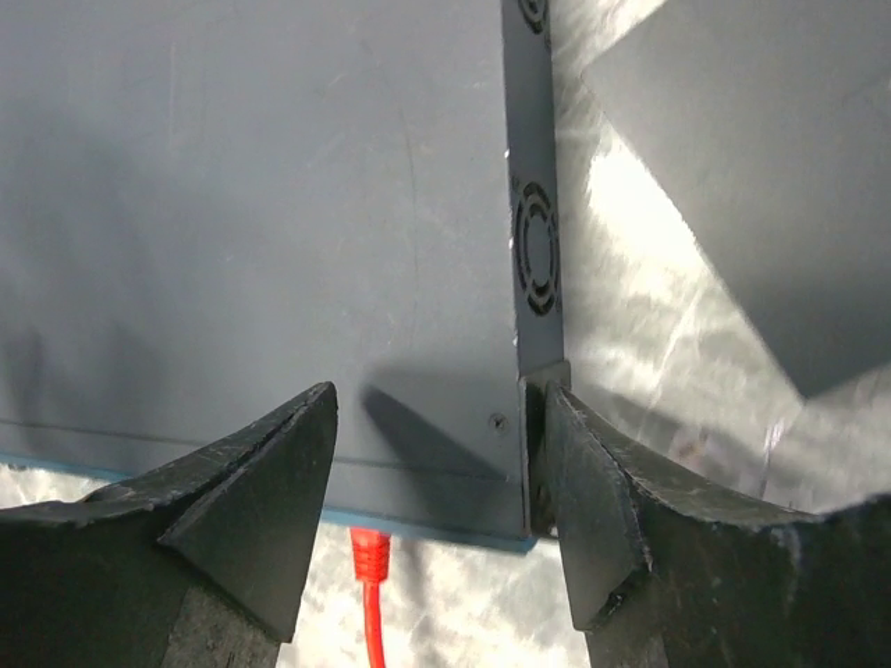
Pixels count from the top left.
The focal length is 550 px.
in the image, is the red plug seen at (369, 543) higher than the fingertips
No.

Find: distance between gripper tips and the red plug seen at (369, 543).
Distance is 6.9 cm.

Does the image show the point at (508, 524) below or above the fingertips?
In the image, the point at (508, 524) is below the fingertips.

